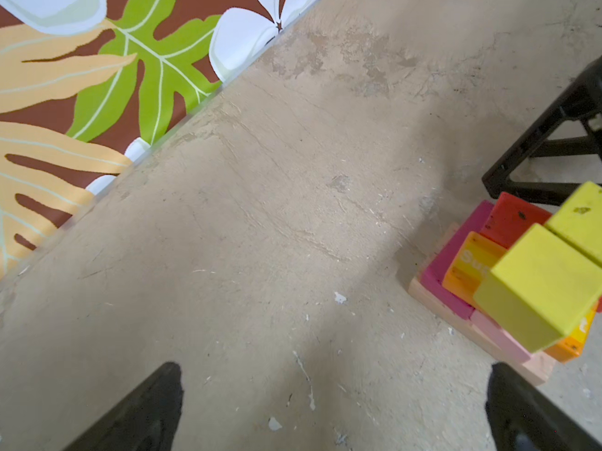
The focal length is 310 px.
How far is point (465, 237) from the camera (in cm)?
17.1
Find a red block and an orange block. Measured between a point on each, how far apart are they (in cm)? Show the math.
Red block: at (515, 214), depth: about 16.0 cm
Orange block: at (478, 254), depth: about 15.1 cm
Gap across the image: about 3.0 cm
Depth gap = 16.0 - 15.1 = 0.9 cm
Straight-line distance = sqrt(gap across the image^2 + depth gap^2) = sqrt(3.0^2 + 0.9^2) = 3.1 cm
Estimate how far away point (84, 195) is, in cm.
29.9
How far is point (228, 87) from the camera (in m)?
0.337
